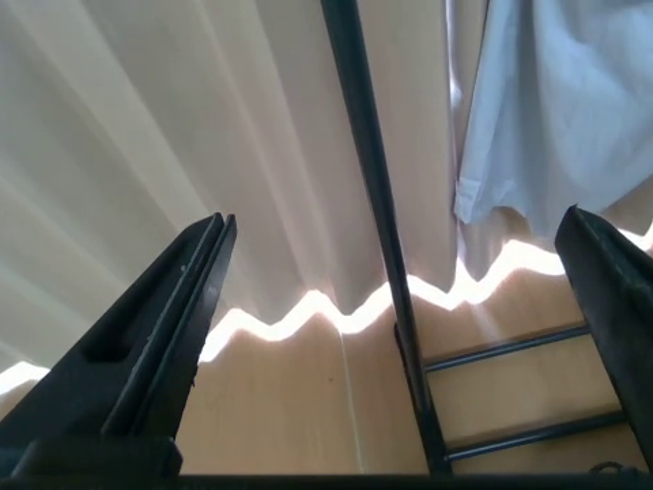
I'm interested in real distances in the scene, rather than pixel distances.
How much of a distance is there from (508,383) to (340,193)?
472mm

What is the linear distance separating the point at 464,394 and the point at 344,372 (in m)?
0.229

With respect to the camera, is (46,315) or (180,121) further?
(46,315)

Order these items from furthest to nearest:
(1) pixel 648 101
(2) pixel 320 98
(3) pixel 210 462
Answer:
(3) pixel 210 462 > (2) pixel 320 98 > (1) pixel 648 101

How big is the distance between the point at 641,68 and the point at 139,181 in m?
0.586

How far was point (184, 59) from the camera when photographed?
1.583ft

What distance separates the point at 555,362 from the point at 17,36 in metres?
0.915

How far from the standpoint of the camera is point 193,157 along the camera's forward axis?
577 millimetres

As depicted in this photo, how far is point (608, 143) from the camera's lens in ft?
1.482

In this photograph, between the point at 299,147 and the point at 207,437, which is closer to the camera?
the point at 299,147

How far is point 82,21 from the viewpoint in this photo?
44.8 cm

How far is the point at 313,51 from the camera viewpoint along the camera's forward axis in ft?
1.694

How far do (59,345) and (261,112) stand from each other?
1.975 ft

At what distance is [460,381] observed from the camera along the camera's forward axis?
2.658ft

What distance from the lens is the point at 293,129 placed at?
57.0cm

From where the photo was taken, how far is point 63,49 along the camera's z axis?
46.6cm

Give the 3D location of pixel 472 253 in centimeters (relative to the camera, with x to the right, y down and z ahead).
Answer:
(29.0, 1.8, 85.6)

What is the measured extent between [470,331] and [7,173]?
78.8cm

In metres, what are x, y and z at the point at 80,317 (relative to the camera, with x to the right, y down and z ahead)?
(-0.418, 0.125, 0.780)

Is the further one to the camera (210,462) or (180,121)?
(210,462)

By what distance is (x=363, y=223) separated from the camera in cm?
75.2

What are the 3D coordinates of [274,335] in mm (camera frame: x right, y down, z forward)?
(-108, 188, 921)

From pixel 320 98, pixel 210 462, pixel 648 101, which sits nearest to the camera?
pixel 648 101
